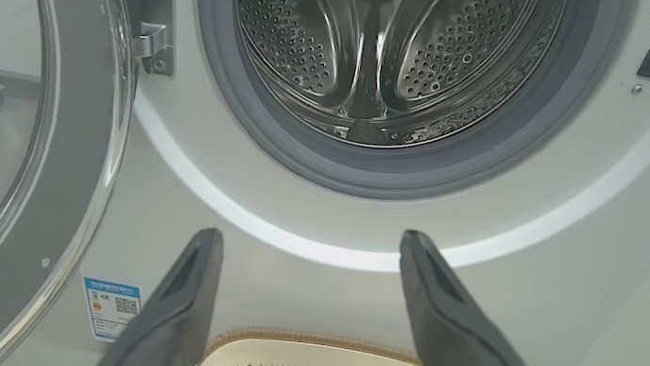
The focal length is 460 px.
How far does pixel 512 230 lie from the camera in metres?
0.47

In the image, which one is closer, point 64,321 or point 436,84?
point 64,321

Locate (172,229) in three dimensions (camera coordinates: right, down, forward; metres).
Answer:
(-0.161, 0.049, 0.475)

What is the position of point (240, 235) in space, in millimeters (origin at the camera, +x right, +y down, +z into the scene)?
(-88, 54, 473)

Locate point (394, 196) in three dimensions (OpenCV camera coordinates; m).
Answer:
(0.069, 0.014, 0.464)

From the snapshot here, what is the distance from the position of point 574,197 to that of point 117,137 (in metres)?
0.41

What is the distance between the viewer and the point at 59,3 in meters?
0.23

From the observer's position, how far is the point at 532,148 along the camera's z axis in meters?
0.43

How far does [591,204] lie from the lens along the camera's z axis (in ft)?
1.43

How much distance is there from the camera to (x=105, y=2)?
21.4 centimetres

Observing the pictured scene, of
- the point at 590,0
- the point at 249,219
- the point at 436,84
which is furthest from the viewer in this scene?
the point at 436,84

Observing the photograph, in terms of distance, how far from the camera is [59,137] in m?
0.26

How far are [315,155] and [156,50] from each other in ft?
0.56

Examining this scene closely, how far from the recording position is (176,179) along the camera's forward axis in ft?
1.46

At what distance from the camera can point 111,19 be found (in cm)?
21.7

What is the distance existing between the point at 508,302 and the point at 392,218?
162 millimetres

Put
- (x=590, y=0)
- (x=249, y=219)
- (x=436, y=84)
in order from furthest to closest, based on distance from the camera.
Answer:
(x=436, y=84) > (x=249, y=219) > (x=590, y=0)

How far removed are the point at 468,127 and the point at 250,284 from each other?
0.28 meters

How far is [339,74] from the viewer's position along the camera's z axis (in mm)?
783

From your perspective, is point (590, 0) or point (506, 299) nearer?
point (590, 0)

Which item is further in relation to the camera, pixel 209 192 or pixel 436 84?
pixel 436 84

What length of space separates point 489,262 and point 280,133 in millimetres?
249

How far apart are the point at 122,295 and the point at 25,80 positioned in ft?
1.11
